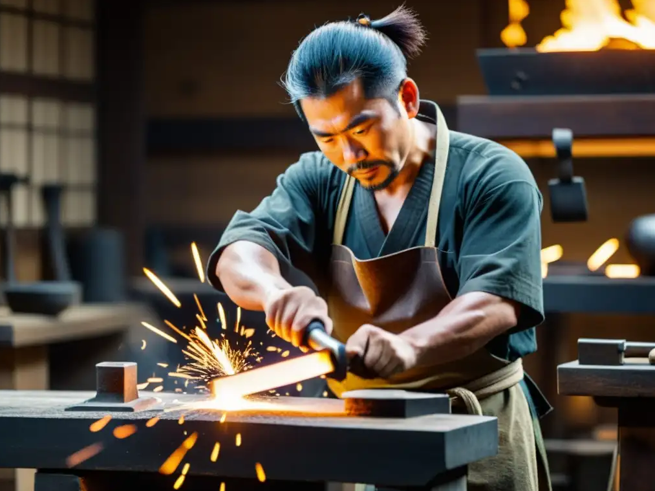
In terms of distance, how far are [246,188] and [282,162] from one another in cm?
32

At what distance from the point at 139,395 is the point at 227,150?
4896mm

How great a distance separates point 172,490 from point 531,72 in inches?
119

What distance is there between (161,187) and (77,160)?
0.66 meters

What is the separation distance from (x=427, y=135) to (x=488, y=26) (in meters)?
4.14

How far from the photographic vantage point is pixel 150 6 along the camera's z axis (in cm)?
816

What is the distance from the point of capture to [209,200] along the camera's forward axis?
316 inches

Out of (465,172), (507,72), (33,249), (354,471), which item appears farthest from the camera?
(33,249)

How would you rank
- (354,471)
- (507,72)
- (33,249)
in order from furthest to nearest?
(33,249) > (507,72) > (354,471)

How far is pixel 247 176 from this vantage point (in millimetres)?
7875

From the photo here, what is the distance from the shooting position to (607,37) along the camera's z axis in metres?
5.42

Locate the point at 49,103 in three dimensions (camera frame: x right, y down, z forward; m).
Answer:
(-1.89, -0.96, 7.56)

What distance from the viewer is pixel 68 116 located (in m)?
7.74

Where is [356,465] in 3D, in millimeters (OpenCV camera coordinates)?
(65, 489, 2480)

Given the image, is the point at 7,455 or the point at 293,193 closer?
the point at 7,455

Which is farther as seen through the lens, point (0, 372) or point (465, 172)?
point (0, 372)

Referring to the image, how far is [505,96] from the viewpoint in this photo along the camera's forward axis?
17.3ft

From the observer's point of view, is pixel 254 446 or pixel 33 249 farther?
pixel 33 249

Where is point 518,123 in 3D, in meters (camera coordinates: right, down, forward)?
(0.89, -0.57, 5.18)

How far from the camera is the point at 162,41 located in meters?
8.16

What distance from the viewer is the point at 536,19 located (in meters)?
7.07

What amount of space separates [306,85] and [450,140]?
20.8 inches

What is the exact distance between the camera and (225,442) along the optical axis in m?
2.58
